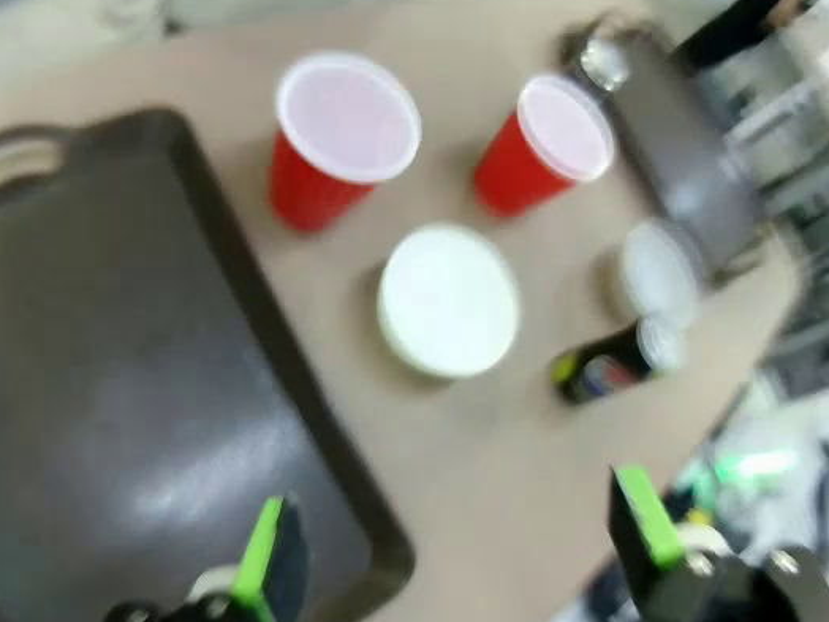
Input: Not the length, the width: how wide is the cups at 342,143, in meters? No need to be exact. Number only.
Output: 0.09
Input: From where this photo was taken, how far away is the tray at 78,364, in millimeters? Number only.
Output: 322
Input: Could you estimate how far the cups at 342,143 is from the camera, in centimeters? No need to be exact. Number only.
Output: 39
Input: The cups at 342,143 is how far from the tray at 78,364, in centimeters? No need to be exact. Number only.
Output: 23
